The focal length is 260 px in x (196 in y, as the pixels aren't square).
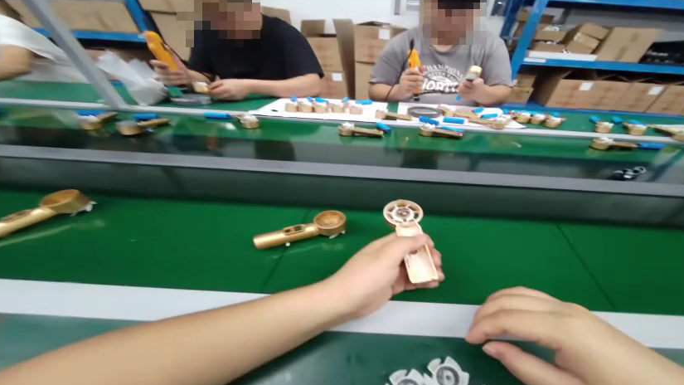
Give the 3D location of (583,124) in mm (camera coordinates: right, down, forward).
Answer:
(794, -301, 711)

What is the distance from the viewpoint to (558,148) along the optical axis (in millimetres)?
672

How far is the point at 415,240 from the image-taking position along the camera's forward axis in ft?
0.807

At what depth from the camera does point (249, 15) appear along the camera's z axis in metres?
0.983

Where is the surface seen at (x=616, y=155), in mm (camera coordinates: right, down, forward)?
(798, -144, 605)

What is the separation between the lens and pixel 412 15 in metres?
2.003

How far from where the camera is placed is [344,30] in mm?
1830

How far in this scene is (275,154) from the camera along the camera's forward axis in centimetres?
140.1

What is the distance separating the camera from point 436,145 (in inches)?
40.31

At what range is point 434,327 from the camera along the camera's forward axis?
24.6 cm

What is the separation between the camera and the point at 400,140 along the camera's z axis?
109.0 cm

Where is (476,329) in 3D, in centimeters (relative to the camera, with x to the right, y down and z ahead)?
(10.5, 14.3, 18.4)
